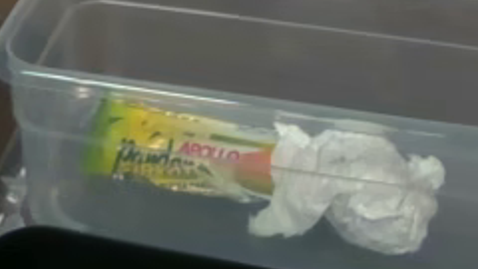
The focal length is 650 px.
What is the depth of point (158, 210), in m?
0.286
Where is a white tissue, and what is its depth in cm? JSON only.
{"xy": [345, 180], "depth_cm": 26.0}
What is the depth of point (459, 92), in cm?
36.8
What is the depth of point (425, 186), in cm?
25.7
